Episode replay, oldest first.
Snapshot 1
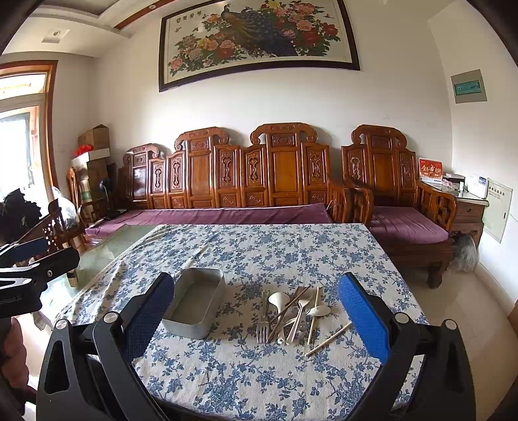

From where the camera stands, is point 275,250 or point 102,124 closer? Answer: point 275,250
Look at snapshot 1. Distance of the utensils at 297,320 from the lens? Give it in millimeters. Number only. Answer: 399
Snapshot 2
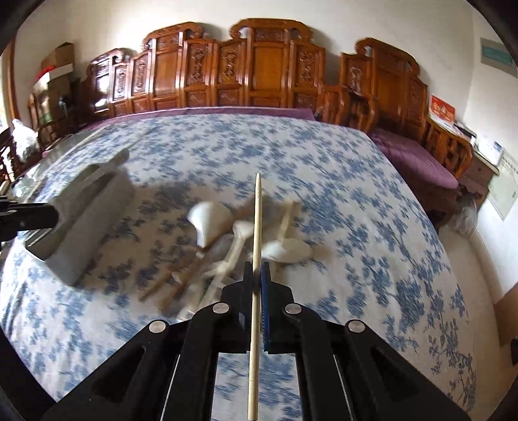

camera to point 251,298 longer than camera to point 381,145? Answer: nope
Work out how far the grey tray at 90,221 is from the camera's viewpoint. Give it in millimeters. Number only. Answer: 194
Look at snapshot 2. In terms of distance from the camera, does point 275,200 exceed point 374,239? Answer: yep
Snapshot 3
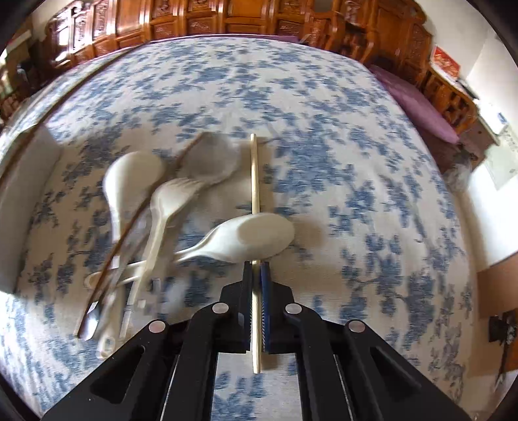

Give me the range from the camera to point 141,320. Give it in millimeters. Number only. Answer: 103
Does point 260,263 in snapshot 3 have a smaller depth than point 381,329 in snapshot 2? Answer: yep
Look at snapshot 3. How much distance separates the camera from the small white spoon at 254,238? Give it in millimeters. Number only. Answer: 119
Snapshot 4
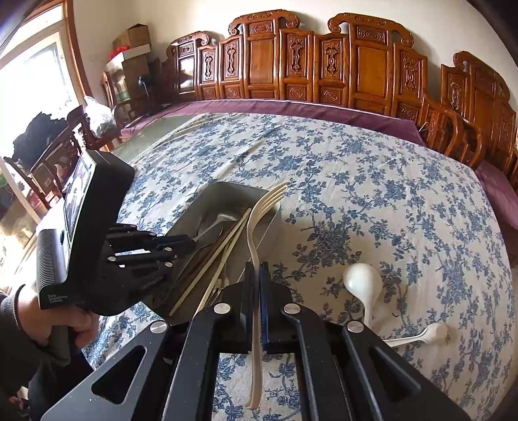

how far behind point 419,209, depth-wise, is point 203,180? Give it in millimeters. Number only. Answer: 118
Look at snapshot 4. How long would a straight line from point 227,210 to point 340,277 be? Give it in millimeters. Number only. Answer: 207
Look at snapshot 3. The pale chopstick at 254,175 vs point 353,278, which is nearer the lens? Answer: point 353,278
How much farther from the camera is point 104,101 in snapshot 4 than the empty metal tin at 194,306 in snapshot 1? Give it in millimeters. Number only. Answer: 852
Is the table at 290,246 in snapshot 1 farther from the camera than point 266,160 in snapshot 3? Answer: yep
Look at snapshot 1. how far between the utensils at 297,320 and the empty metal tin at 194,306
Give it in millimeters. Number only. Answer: 264
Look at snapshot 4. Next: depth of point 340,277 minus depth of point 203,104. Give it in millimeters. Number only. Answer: -1083
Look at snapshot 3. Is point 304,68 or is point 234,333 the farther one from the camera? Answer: point 304,68
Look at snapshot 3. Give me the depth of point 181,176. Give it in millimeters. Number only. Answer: 158
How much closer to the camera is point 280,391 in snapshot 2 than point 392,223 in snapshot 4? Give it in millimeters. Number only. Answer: 165
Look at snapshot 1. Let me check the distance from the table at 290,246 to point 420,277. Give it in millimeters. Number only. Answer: 1186
